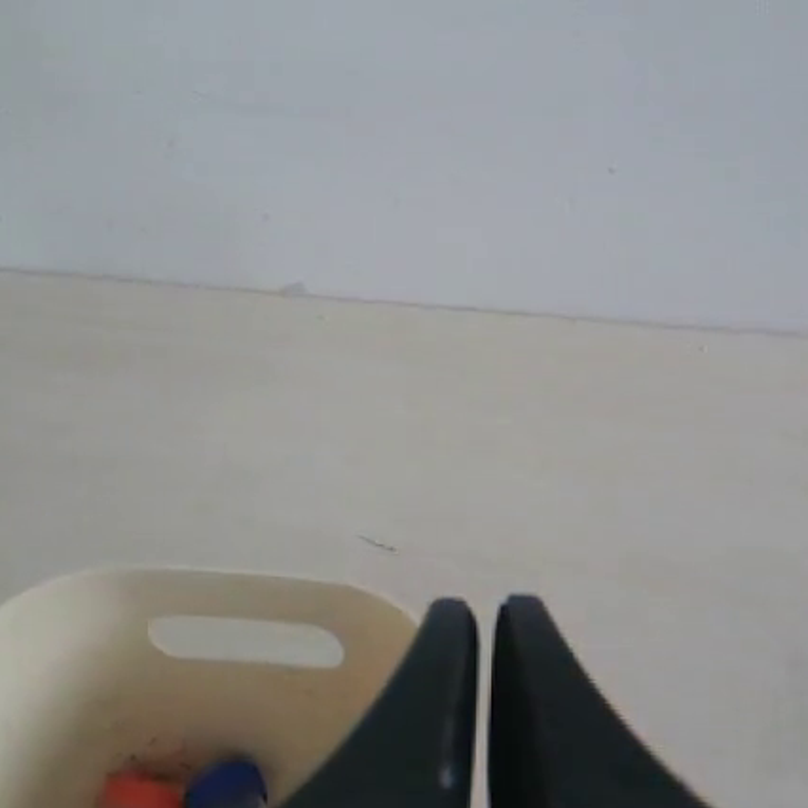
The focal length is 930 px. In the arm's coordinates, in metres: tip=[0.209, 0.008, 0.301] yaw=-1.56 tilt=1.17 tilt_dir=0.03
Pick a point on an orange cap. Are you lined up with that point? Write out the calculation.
Orange cap: pixel (137, 793)
Going straight down, the gripper lands: below the image
Offset right in the image ≈ -0.157 m
Offset up in the image ≈ 0.119 m
Image right, in the arm's axes = (cos(yaw), sin(yaw)) = (cos(-1.56), sin(-1.56)) = (0.011, -1.000)
Image up, in the arm's axes = (-sin(yaw), cos(yaw)) = (1.000, 0.011)
Move = offset right · image right + offset up · image up = -0.157 · (0.011, -1.000) + 0.119 · (1.000, 0.011) = (0.117, 0.158) m
Goal = tip + move = (0.209, 0.008) + (0.117, 0.158) = (0.326, 0.166) m
Length of the move = √(0.117² + 0.158²) = 0.197 m
Lined up (within 0.02 m)? 0.197 ≥ 0.02, so no
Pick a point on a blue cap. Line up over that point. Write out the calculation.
Blue cap: pixel (226, 793)
Going straight down, the gripper lands: below the image
Offset right in the image ≈ -0.120 m
Offset up in the image ≈ 0.119 m
Image right, in the arm's axes = (cos(yaw), sin(yaw)) = (cos(-1.56), sin(-1.56)) = (0.011, -1.000)
Image up, in the arm's axes = (-sin(yaw), cos(yaw)) = (1.000, 0.011)
Move = offset right · image right + offset up · image up = -0.120 · (0.011, -1.000) + 0.119 · (1.000, 0.011) = (0.118, 0.121) m
Goal = tip + move = (0.209, 0.008) + (0.118, 0.121) = (0.327, 0.129) m
Length of the move = √(0.118² + 0.121²) = 0.169 m
Lined up before moving (within 0.02 m)? 0.169 ≥ 0.02, so no
